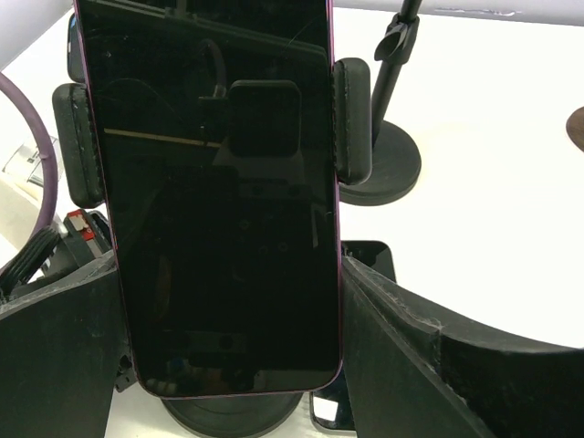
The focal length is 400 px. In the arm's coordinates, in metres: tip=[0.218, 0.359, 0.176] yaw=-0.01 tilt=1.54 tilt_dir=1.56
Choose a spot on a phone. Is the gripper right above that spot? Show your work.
Phone: at (209, 68)
Where the gripper would land: (233, 265)
Offset right in the image ≈ 0.001 m
Offset up in the image ≈ 0.020 m
Image right, in the arm's axes = (cos(yaw), sin(yaw)) = (cos(-0.01), sin(-0.01)) = (1.000, -0.010)
Image up, in the arm's axes = (-sin(yaw), cos(yaw)) = (0.010, 1.000)
Move = offset right × image right + offset up × image up = 0.001 × (1.000, -0.010) + 0.020 × (0.010, 1.000) = (0.001, 0.020) m
Goal = tip + move = (0.218, 0.359) + (0.001, 0.020) = (0.219, 0.379) m
Length of the move = √(0.001² + 0.020²) = 0.02002 m
Lined up (within 0.02 m)? 0.02002 ≥ 0.02, so no
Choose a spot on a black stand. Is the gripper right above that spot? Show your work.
Black stand: at (389, 184)
Where the gripper would land: (233, 265)
Offset right in the image ≈ 0.127 m
Offset up in the image ≈ 0.170 m
Image right, in the arm's axes = (cos(yaw), sin(yaw)) = (cos(-0.01), sin(-0.01)) = (1.000, -0.010)
Image up, in the arm's axes = (-sin(yaw), cos(yaw)) = (0.010, 1.000)
Move = offset right × image right + offset up × image up = 0.127 × (1.000, -0.010) + 0.170 × (0.010, 1.000) = (0.129, 0.169) m
Goal = tip + move = (0.218, 0.359) + (0.129, 0.169) = (0.347, 0.528) m
Length of the move = √(0.129² + 0.169²) = 0.213 m
Lined up (within 0.02 m)? 0.213 ≥ 0.02, so no
